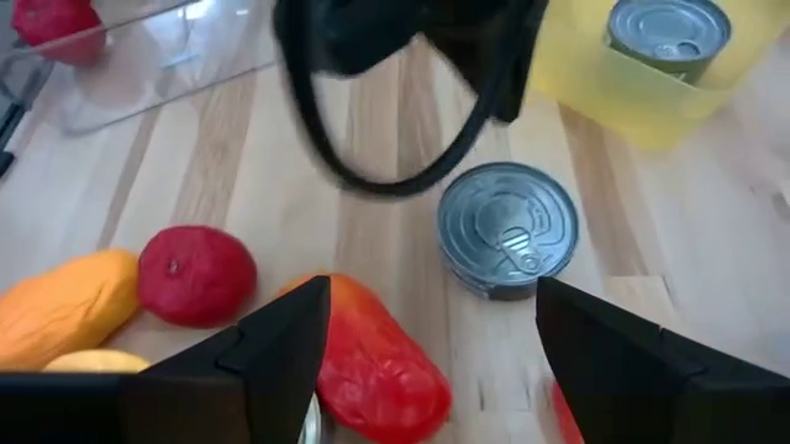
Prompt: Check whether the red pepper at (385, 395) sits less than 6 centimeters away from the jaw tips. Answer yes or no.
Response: no

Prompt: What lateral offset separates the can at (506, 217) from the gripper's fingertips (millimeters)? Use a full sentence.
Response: Relative to the jaws, the side-to-side position of the can at (506, 217) is 56 millimeters right.

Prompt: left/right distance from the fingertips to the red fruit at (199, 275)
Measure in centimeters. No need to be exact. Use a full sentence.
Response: In the left-right direction, the red fruit at (199, 275) is displaced from the claw by 12 centimeters left.

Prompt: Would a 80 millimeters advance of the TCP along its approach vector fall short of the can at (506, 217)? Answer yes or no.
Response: yes

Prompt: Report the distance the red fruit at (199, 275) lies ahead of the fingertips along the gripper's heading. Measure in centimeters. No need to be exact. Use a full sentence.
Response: To be level with the red fruit at (199, 275), the gripper must still advance 11 centimeters.

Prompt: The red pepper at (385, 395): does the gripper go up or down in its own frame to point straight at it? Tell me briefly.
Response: Move down.

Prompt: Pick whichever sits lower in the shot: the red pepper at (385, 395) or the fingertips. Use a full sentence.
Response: In the shot, the red pepper at (385, 395) appears lower than the fingertips.

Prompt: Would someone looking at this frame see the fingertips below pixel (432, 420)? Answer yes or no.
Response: No.

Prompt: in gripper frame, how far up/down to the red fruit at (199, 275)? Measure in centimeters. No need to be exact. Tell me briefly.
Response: Move the gripper 5 centimeters down.

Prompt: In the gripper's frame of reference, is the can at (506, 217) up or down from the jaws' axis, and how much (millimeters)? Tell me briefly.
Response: Shift 27 millimeters down.

